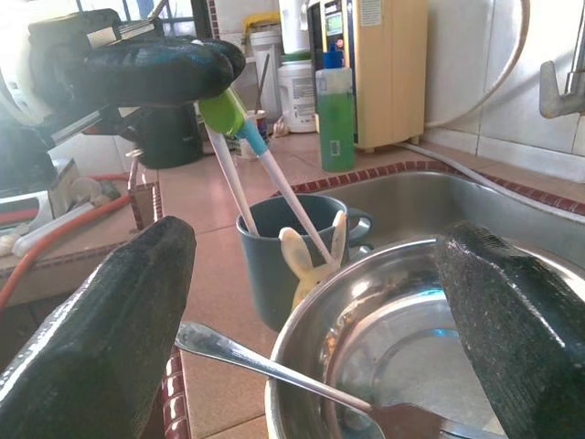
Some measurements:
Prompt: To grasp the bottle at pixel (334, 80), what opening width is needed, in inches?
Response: 2.4 inches

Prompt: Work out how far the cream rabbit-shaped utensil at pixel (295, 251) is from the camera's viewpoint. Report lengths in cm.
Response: 24.2 centimeters

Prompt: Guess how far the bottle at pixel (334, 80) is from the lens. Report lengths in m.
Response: 0.601 meters

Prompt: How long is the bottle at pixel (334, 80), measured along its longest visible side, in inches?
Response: 8.2 inches

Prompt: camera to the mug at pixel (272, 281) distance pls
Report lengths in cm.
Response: 26.1 centimeters

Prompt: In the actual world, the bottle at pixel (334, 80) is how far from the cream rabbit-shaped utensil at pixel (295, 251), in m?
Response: 0.439 meters

